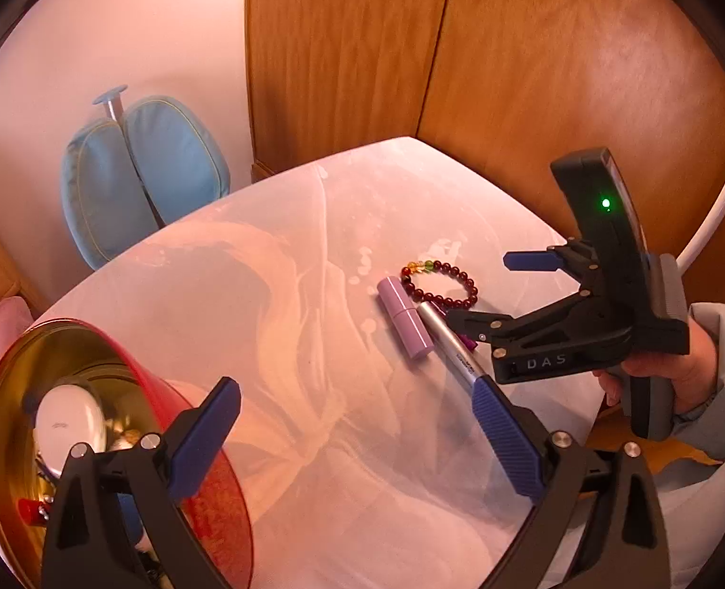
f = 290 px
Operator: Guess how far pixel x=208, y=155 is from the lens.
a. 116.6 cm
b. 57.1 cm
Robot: b
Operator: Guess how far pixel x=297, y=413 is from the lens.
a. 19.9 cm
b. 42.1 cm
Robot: a
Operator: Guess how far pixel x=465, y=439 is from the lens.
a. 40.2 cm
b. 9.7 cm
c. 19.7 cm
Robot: c
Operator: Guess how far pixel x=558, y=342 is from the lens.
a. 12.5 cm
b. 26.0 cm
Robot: a
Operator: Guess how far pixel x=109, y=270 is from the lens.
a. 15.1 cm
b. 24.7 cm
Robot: b
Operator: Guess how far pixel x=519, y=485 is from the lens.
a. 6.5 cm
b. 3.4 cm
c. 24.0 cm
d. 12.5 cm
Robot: a
